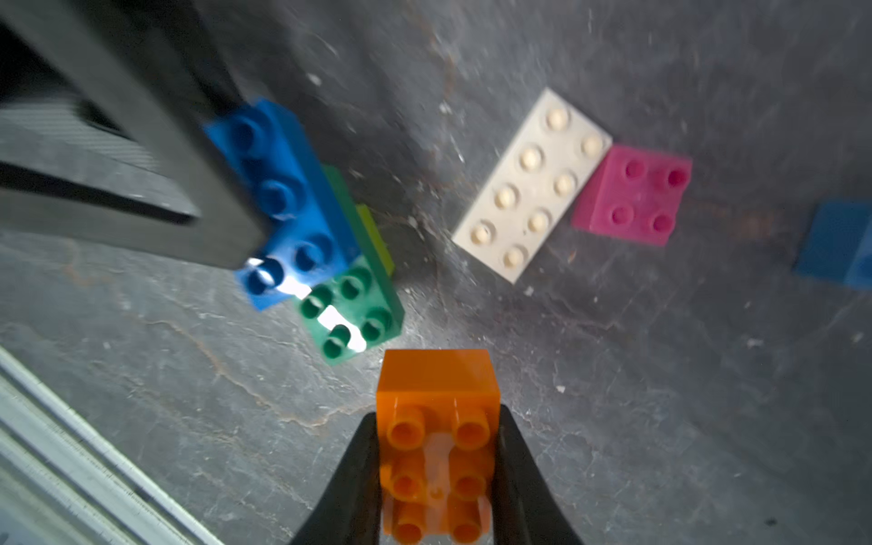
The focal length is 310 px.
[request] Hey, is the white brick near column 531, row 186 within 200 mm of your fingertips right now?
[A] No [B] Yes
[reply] B
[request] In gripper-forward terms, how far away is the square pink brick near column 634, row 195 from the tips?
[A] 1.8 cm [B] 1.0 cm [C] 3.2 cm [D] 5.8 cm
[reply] D
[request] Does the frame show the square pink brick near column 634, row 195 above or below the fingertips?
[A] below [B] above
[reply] B
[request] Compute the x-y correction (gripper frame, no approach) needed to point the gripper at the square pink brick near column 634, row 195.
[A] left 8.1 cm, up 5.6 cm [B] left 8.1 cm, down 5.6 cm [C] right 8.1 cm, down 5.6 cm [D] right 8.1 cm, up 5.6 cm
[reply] D
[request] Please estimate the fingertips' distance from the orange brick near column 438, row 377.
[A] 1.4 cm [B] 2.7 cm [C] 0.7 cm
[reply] B
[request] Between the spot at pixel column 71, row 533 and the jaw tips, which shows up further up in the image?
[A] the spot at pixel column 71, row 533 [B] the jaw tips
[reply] B
